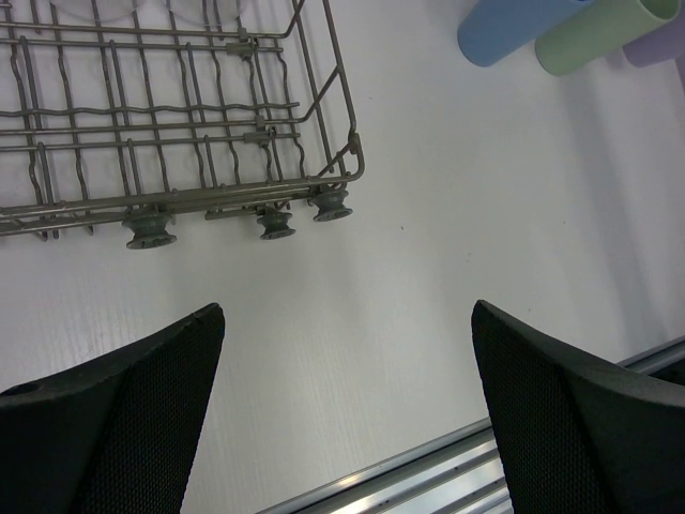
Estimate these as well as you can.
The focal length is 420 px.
Q1. Guess how far the surface at (390, 102) is from the lens.
A1. About 43.4 centimetres

Q2. From the viewpoint of this shot, is the surface at (550, 117) under 98 centimetres away?
A2. Yes

Q3. whats closer to the camera the surface at (181, 238) or the surface at (398, 192)
A3. The surface at (181, 238)

Q4. At what distance from the camera does the surface at (154, 371) appear?
A4. About 9.6 centimetres

Q5. Give me the range from the camera to the surface at (578, 114).
A5. About 54.4 centimetres

Q6. Checking: how far is the surface at (493, 66) from my camera right now?
A6. About 49.8 centimetres

Q7. Now find how far the surface at (398, 192) is from the surface at (550, 117).
A7. About 25.3 centimetres

Q8. The surface at (390, 102) to the surface at (154, 371), how far?
A8. About 39.6 centimetres

